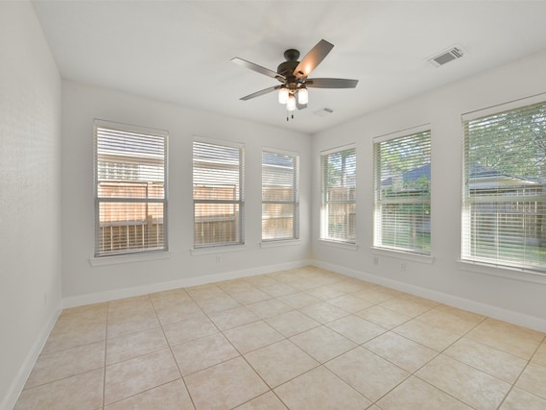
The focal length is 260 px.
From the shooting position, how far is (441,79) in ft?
10.1

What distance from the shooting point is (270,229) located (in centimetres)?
510

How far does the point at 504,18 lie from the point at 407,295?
3.25 m

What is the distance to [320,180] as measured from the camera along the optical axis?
534 cm

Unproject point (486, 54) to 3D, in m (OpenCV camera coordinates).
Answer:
(2.21, -1.55, 2.56)

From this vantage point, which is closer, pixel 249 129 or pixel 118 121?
pixel 118 121

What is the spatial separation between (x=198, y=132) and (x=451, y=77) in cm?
363

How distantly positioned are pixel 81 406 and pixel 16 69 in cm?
233

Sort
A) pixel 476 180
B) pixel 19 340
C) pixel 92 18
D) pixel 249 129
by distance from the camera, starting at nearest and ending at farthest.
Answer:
pixel 19 340 → pixel 92 18 → pixel 476 180 → pixel 249 129

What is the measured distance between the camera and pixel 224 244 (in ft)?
14.9

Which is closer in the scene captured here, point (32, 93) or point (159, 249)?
point (32, 93)

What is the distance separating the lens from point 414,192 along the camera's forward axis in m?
3.69

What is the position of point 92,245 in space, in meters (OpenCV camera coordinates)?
(-2.35, 0.53, 3.50)

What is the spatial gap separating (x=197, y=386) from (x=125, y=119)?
11.4ft

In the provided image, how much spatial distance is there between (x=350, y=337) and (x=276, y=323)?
0.80 metres

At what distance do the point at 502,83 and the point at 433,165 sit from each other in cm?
112

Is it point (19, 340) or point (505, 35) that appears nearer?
point (19, 340)

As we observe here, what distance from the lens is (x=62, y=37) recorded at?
2.53 meters

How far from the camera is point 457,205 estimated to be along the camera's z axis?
3163 mm

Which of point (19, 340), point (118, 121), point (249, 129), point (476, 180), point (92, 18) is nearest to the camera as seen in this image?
point (19, 340)

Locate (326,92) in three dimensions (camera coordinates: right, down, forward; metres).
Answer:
(0.75, -1.54, 3.51)

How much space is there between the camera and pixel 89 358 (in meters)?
2.28

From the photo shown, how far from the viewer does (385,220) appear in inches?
162
